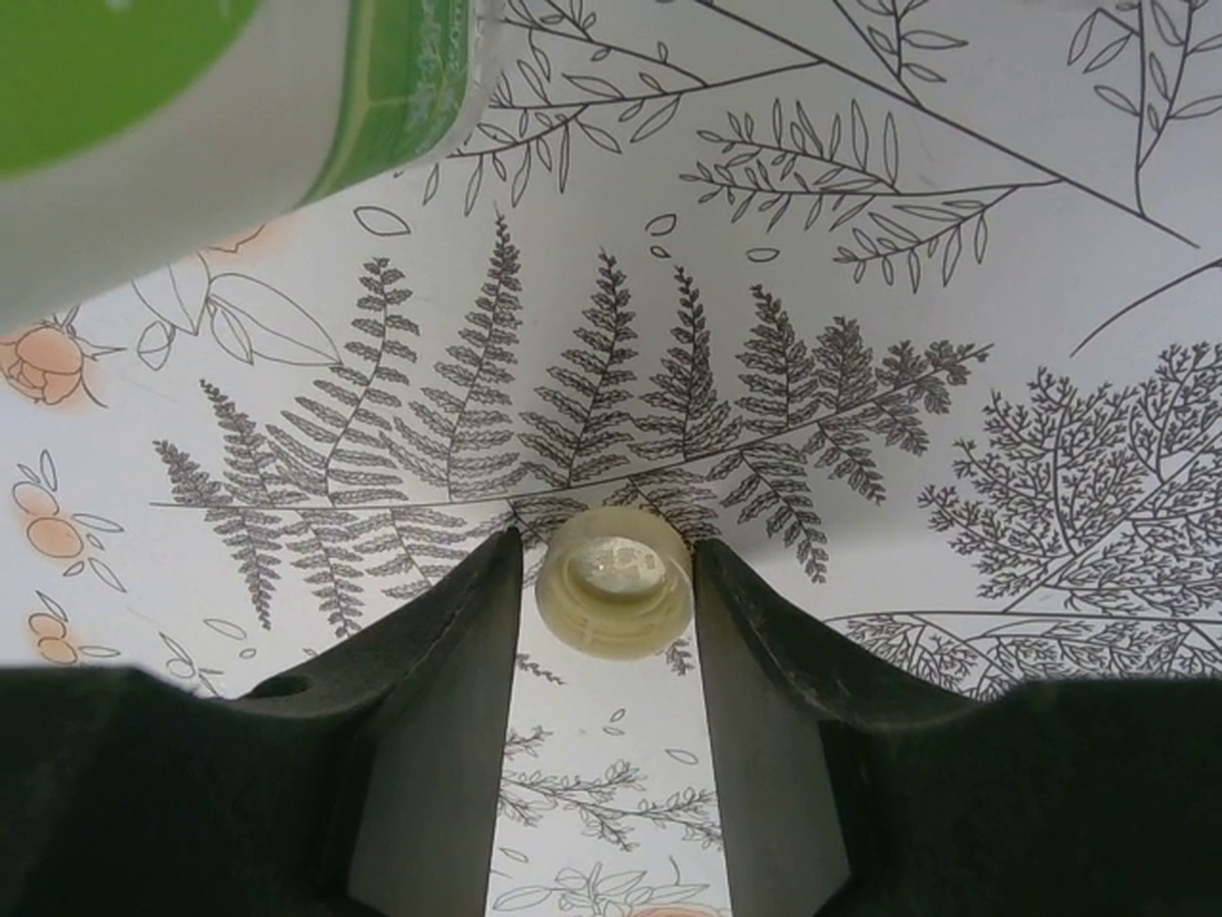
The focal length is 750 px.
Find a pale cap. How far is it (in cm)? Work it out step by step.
Location: (611, 583)
Opposite edges: (614, 507), (614, 658)
Span in pixels = 658 - 507 = 151 px
Actual span ~ 3.1 cm
Distance = focal length * actual span / span in pixels = 750 * 3.1 / 151 = 15.4 cm
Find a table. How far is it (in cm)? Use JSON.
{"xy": [991, 289], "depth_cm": 12.0}
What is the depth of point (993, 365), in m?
0.13
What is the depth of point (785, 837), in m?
0.07
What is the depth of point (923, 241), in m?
0.12
